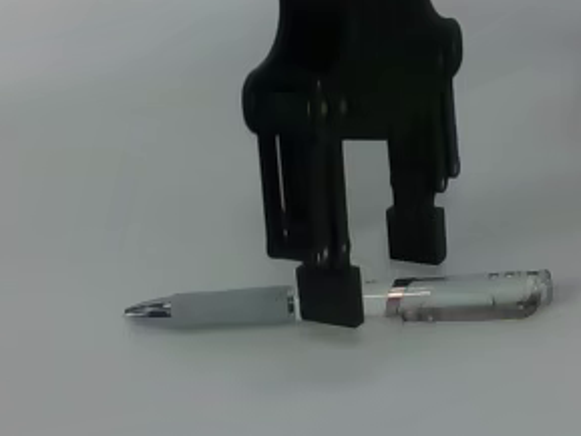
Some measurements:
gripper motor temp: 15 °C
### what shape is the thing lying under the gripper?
long and thin, tapering to a point

### From where this photo was taken, how far away is the pen at [411, 302]? Roughly is fine. Tell me briefly.
Around 0.39 m.

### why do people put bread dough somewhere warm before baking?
Warmth helps the yeast work so the dough rises.

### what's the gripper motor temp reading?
15 °C

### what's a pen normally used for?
writing or drawing

### Is pixel [330, 312] or is pixel [539, 93] the farther one from the camera? Answer in a sentence.
I think pixel [539, 93].

### Report the point-to-point distance between pixel [21, 73] and pixel [242, 334]. Roughly is fine. Answer in a sentence.
I get 0.21 m.

### How far is it from the pen at [411, 302] over to pixel [330, 312]? Roughly is fine. Tell me briefly.
About 0.03 m, straight-line.

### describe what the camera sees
A black two-finger gripper is over a pen with a grey grip lying on a plain pale surface.

